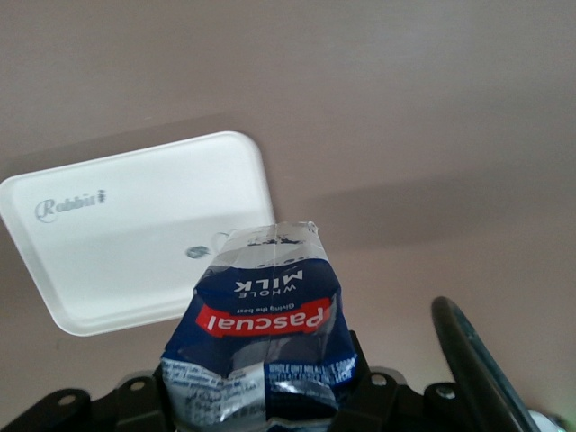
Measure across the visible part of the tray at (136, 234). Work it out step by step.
Physical size: about 31.1 cm
Opposite edges: (24, 262), (272, 209)
Apparent size = sqrt((272 - 24)^2 + (262 - 209)^2) = 254 px
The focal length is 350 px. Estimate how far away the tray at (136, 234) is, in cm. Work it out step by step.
Depth = focal length * physical size / apparent size = 350 * 31.1 / 254 = 42.9 cm
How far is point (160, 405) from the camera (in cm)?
9.7
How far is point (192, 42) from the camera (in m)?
0.36
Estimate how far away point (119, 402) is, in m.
0.10
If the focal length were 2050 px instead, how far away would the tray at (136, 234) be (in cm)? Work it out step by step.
Depth = focal length * physical size / apparent size = 2050 * 31.1 / 254 = 251.0 cm
